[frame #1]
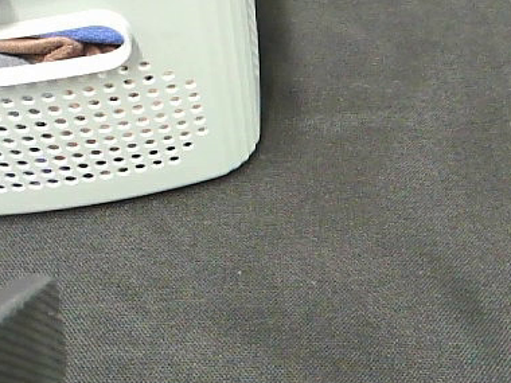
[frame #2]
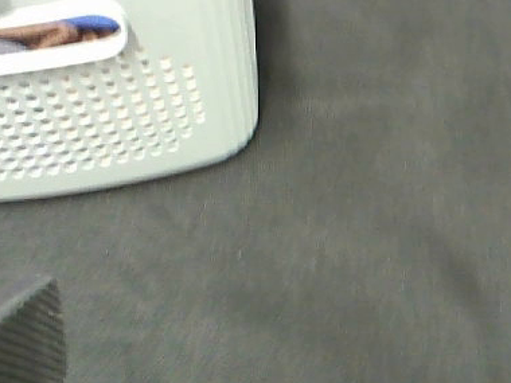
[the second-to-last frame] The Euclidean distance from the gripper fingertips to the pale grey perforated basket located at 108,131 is 11.4 in.
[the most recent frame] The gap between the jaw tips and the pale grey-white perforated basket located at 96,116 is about 11.4 in.
